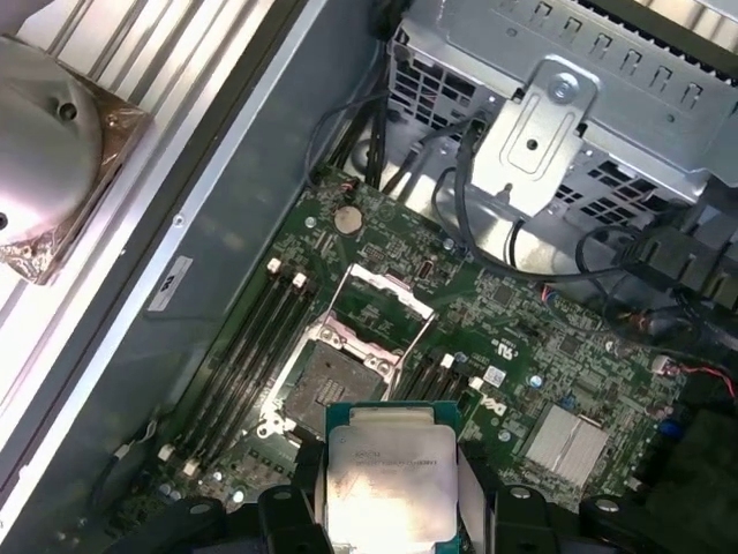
Measure the straight-line distance from the cover at [381, 306] to pixel [241, 309]. -> 10.0 centimeters
Compute the depth of the cover at [381, 306] in camera coordinates. -> 32.7 centimeters
Which is further into the scene, pixel [241, 309] or pixel [590, 155]? -> pixel [241, 309]
How far from the camera would you say pixel [682, 401] is? -> 31.8 centimeters
which is deeper pixel [607, 106] or pixel [427, 389] -> pixel [427, 389]
What depth would a depth sensor at the camera report for pixel [406, 151]? -> 35.2 centimeters
